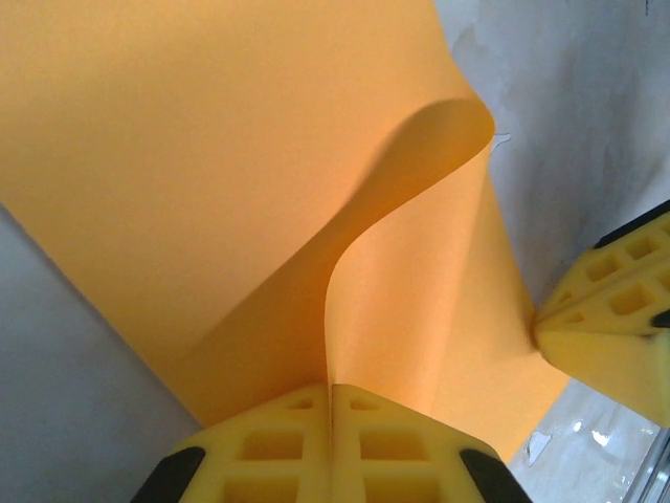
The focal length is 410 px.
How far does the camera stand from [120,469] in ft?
0.235

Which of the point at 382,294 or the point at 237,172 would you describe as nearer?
the point at 237,172

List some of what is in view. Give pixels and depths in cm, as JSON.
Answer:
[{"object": "paper", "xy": [209, 178], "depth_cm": 7.4}]

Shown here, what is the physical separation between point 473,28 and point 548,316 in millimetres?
89

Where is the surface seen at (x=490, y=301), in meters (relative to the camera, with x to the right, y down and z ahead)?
(0.049, 0.014, 0.125)

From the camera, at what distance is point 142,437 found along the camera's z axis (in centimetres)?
7.3

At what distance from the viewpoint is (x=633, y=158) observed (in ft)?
0.566

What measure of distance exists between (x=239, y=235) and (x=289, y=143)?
0.069 ft

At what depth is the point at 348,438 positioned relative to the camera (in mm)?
67

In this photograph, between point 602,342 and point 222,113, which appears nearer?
point 222,113

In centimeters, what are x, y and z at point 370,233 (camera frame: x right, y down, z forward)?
(1.0, -0.5, 9.5)

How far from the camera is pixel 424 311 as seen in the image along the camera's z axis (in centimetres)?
10.7

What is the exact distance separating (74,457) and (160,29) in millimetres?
72

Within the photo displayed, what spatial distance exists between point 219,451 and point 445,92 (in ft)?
0.312

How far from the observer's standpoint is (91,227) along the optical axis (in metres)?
0.065

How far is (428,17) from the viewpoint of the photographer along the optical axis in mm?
99

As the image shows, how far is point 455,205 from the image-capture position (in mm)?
108

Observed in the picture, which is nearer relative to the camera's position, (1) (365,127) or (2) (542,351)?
(1) (365,127)
